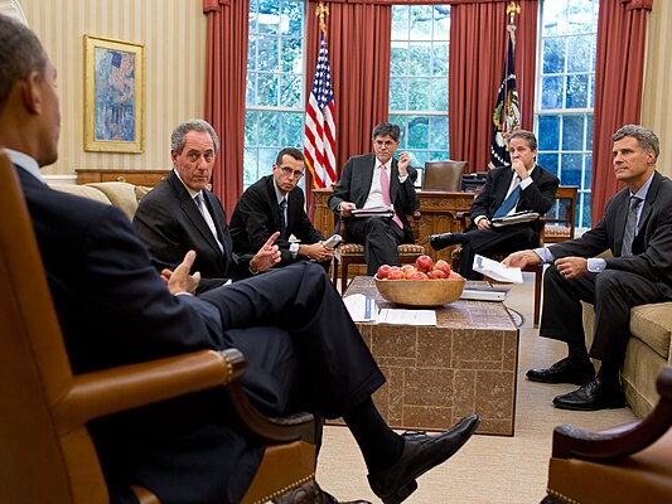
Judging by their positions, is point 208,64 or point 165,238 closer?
point 165,238

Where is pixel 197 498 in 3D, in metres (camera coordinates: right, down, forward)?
(-0.28, 0.49, 1.63)

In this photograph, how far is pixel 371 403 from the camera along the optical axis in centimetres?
216

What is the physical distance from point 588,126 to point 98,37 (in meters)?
5.46

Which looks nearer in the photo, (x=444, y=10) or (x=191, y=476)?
(x=191, y=476)

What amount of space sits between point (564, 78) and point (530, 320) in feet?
14.0

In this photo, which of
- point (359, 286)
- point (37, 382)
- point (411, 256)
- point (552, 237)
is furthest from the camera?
point (552, 237)

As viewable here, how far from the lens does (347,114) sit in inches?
373

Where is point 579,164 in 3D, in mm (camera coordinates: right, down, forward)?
(2788, -1004, 9428)

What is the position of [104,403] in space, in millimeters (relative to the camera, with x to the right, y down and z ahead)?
(-404, 265, 1422)

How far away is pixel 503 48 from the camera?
9268 mm

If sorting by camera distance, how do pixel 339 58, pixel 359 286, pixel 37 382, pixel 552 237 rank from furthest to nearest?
pixel 339 58
pixel 552 237
pixel 359 286
pixel 37 382

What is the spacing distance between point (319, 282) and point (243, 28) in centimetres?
750

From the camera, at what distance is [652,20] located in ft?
27.9

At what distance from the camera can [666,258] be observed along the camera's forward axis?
152 inches

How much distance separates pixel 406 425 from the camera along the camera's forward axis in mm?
3422

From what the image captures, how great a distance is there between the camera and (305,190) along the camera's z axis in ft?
31.2

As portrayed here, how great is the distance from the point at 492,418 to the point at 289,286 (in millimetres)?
1624

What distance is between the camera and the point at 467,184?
792 centimetres

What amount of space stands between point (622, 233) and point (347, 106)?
5610 millimetres

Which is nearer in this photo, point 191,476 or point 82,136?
point 191,476

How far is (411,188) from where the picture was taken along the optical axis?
21.0 feet

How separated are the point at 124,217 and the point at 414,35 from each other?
8.69 metres
